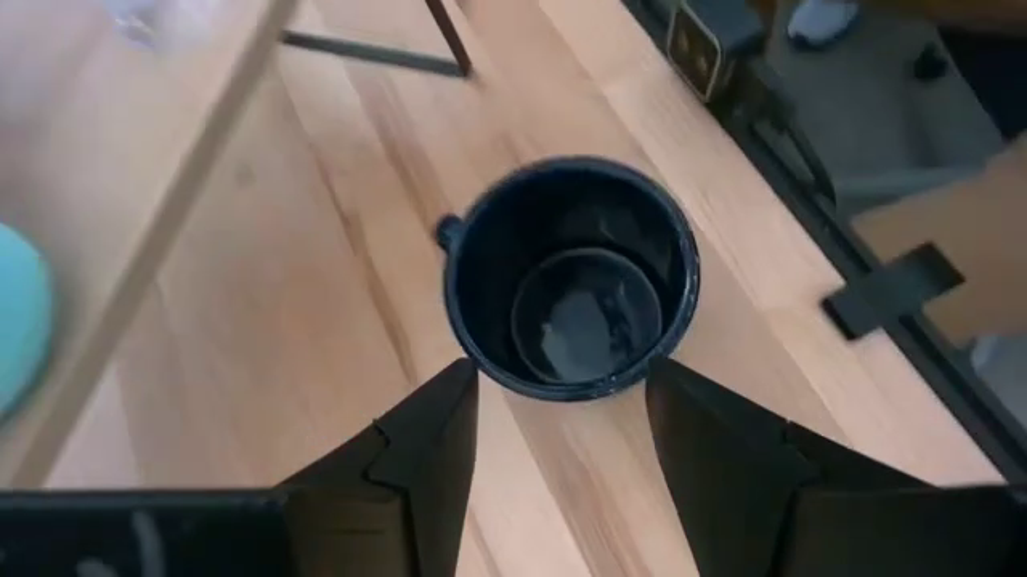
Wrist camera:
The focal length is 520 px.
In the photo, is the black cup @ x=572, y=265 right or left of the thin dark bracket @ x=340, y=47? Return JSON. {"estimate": "right"}
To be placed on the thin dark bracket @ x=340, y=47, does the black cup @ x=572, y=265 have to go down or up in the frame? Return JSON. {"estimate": "up"}
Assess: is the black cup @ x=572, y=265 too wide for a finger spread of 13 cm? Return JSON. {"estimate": false}
